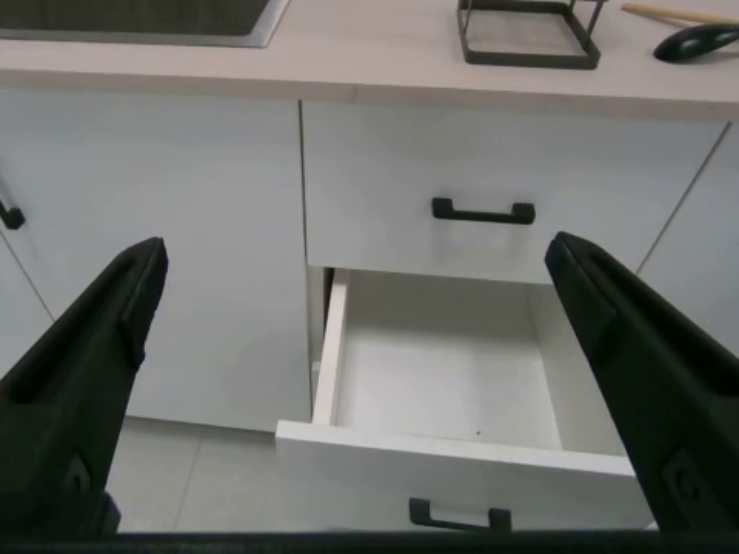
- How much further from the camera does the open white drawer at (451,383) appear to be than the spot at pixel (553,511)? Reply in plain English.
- Seen from the camera, the open white drawer at (451,383) lies further off than the spot at pixel (553,511) by about 20.9 cm.
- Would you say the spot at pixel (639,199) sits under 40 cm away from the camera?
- no
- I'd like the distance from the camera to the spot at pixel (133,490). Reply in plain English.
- In this image, the depth of the spot at pixel (133,490) is roughly 89.5 cm.
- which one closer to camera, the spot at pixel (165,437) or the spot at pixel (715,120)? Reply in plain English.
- When the spot at pixel (165,437) and the spot at pixel (715,120) are compared by distance to the camera, the closer is the spot at pixel (715,120).
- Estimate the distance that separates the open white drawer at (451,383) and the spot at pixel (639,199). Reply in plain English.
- The distance from the open white drawer at (451,383) to the spot at pixel (639,199) is 33.1 cm.
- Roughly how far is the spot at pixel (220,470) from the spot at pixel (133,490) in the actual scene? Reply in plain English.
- Going straight from the spot at pixel (220,470) to the spot at pixel (133,490) covers 16.3 cm.
